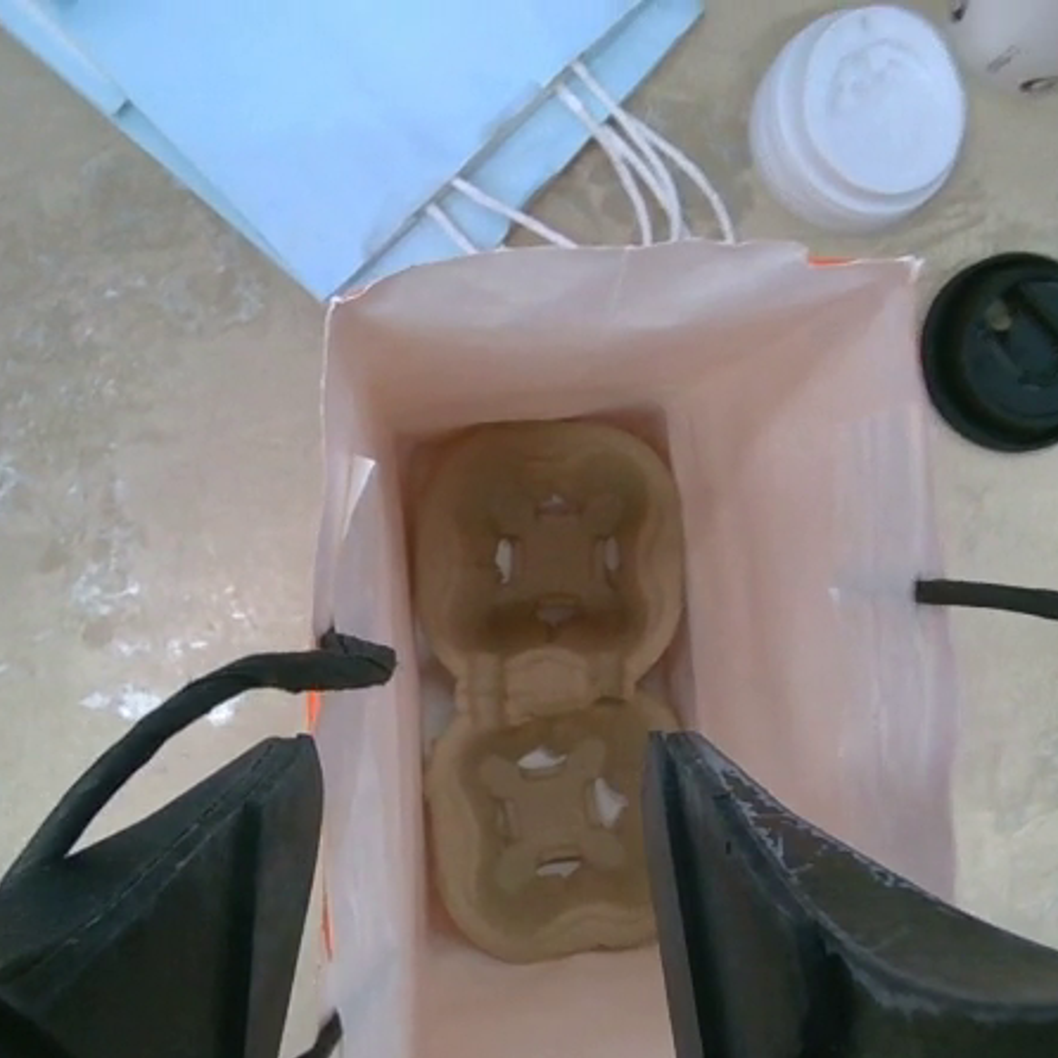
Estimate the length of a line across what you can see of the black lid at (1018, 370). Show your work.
Physical size ~ 8.5 cm
Endpoints: (1018, 255), (1018, 449)
Apparent size = 449 - 255 = 194 px
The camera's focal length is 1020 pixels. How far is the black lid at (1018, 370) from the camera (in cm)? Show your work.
Depth = focal length * physical size / apparent size = 1020 * 8.5 / 194 = 44.7 cm
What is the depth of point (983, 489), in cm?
46.6
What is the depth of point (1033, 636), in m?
0.470
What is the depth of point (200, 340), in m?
0.440
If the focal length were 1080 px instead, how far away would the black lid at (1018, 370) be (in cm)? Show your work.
Depth = focal length * physical size / apparent size = 1080 * 8.5 / 194 = 47.3 cm
